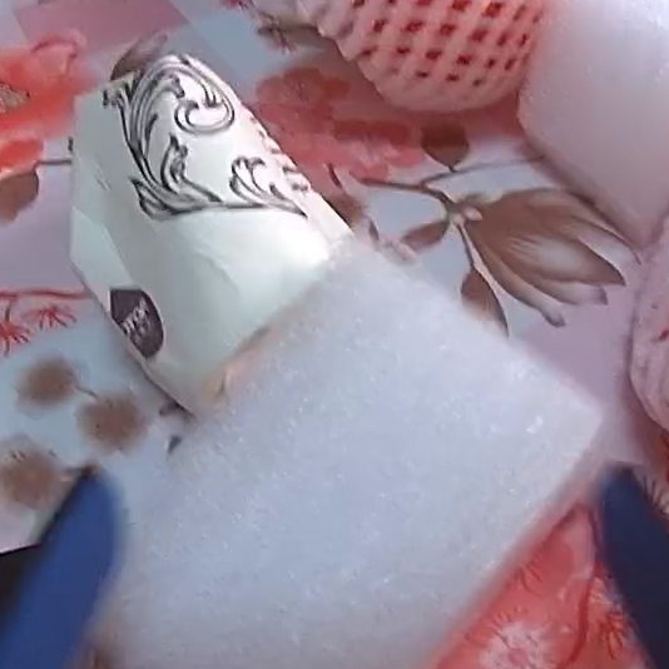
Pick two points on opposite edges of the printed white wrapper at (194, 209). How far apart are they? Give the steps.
True size: about 4.5 cm
Edges: (94, 295), (274, 142)
Size in the image = sqrt((274 - 94)^2 + (295 - 142)^2) = 236 px
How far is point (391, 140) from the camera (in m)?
0.229
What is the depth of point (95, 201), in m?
0.141
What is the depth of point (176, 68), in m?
0.134
